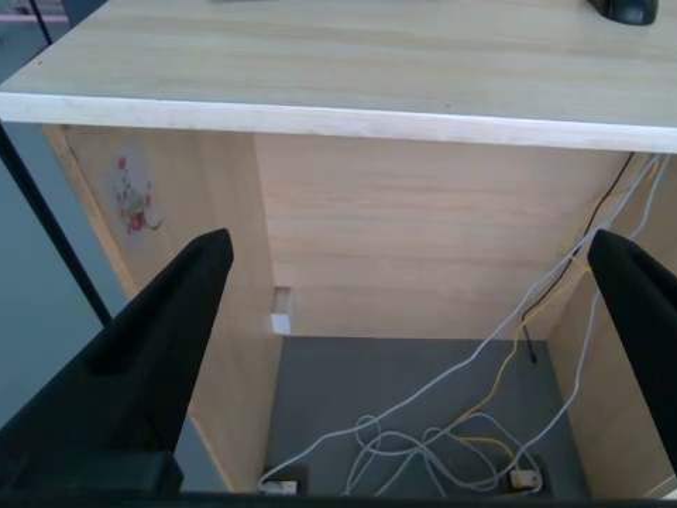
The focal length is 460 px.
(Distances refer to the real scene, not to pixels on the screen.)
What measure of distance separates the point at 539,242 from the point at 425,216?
10.74 inches

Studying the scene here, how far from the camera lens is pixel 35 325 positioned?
1520 millimetres

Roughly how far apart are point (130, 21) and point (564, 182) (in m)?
0.804

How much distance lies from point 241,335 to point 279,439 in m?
0.409

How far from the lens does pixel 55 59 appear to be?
13.71 inches

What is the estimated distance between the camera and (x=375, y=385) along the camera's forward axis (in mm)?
1219

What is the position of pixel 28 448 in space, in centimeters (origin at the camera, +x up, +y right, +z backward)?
(-2.8, -4.4, -7.3)

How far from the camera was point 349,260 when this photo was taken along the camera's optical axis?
1.097 m

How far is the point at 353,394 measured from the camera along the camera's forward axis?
3.959 feet

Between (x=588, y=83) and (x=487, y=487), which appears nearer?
(x=588, y=83)

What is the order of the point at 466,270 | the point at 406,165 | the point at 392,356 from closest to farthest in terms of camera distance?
the point at 406,165 < the point at 466,270 < the point at 392,356

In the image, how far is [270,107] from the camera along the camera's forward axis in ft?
0.992

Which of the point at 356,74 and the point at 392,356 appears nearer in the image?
the point at 356,74

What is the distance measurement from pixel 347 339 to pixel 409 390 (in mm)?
219

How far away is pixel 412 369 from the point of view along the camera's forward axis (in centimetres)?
124.5

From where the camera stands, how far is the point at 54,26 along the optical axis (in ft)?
9.128

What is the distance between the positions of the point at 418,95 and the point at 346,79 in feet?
0.167

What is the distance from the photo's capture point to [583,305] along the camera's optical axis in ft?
3.583

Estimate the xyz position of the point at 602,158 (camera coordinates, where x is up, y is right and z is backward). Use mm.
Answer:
(181, 505, -869)

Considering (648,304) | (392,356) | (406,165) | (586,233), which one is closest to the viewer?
(648,304)

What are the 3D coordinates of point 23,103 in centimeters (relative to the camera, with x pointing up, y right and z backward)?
(9.3, -19.3, -31.6)

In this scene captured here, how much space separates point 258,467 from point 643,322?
3.513 ft
